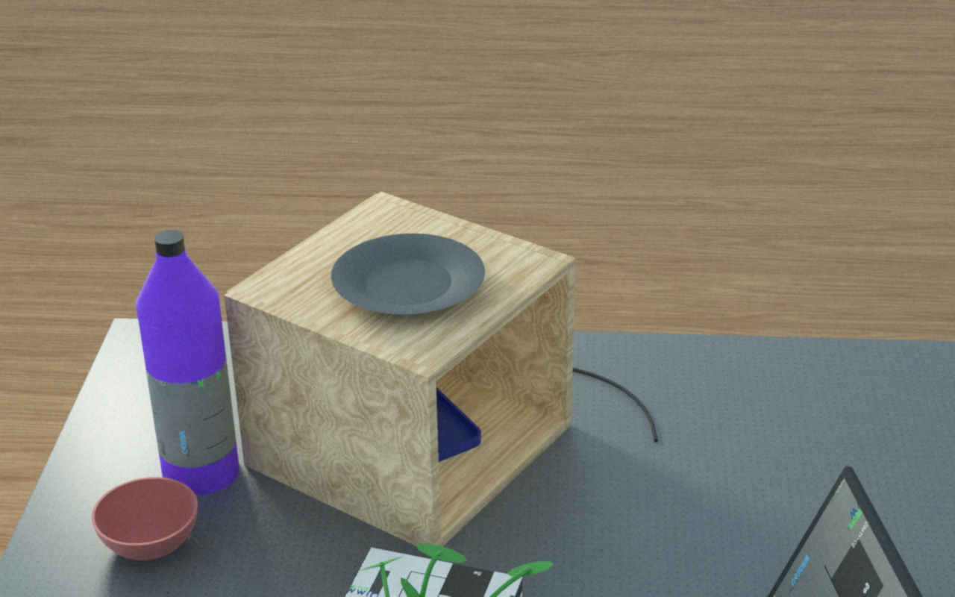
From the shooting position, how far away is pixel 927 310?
12.104 feet

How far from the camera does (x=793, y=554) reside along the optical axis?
1.58 meters

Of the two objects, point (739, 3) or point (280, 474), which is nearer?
point (280, 474)

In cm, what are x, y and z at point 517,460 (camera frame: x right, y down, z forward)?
(4.5, 18.5, 181.8)

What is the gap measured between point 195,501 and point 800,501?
663 millimetres

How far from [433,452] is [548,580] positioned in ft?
0.61

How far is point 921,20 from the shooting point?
16.757 feet

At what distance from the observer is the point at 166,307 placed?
166.6 cm

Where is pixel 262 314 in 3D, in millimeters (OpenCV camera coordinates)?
(-227, 17, 1688)

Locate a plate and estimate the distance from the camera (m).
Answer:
(407, 273), 1.738 m

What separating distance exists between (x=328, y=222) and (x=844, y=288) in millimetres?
1295

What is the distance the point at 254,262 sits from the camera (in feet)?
12.83

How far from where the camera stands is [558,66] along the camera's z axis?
4847 millimetres

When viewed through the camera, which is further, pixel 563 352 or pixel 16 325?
pixel 16 325

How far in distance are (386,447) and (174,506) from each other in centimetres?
26.0

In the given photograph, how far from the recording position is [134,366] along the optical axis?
2.01 meters

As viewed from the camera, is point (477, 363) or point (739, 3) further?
point (739, 3)

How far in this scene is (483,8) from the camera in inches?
206.23
